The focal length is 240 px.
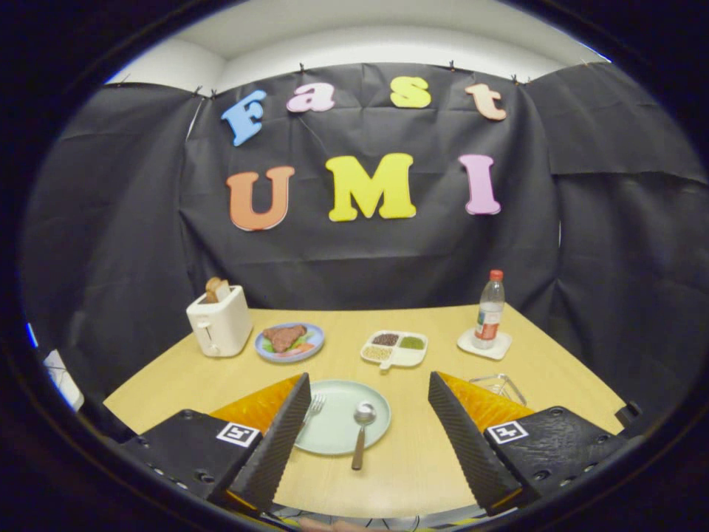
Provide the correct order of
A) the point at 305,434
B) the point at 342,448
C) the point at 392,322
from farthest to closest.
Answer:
the point at 392,322, the point at 305,434, the point at 342,448

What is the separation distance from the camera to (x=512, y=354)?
46.7cm

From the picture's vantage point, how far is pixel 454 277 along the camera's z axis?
0.971m

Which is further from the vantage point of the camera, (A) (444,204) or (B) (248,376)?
(A) (444,204)

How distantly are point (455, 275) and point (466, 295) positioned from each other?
11.9cm

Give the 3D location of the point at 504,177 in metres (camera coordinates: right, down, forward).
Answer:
(0.670, -0.471, 0.850)

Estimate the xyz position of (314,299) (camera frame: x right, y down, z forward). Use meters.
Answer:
(-0.174, 0.167, 1.021)

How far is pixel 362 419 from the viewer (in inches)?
12.84

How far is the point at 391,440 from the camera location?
0.283 m

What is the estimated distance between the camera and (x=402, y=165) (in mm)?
900

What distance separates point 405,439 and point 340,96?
4.439 ft

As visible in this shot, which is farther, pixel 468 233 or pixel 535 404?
pixel 468 233

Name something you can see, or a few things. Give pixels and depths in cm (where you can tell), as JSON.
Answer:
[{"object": "white divided dish", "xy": [394, 348], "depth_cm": 57.1}, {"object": "pale green plate", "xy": [341, 428], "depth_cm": 31.9}, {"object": "blue plate", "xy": [290, 342], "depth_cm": 61.9}, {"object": "white coaster", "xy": [484, 344], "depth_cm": 50.7}, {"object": "wooden table", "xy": [413, 458]}, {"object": "white toaster", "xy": [219, 322], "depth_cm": 51.6}]

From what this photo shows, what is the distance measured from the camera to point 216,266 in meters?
0.977

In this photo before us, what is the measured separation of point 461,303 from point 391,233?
0.479 meters

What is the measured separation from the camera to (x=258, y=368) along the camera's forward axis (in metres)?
0.518

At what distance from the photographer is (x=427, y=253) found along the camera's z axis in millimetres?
955

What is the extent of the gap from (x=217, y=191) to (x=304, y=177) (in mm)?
425
